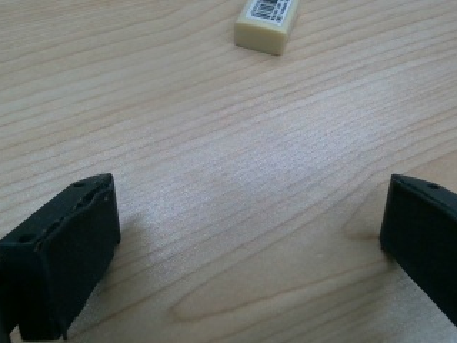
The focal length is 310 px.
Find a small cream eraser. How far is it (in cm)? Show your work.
Location: (267, 17)
Endpoints: (240, 16), (289, 28)
Size in pixels = √((289 − 240)² + (28 − 16)²) = 50 px
Actual size ≈ 2.2 cm
Distance = focal length × actual size / size in pixels = 310 × 2.2 / 50 = 13.6 cm
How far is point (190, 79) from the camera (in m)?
0.133
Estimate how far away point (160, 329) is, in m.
0.089
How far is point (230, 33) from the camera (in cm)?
14.6
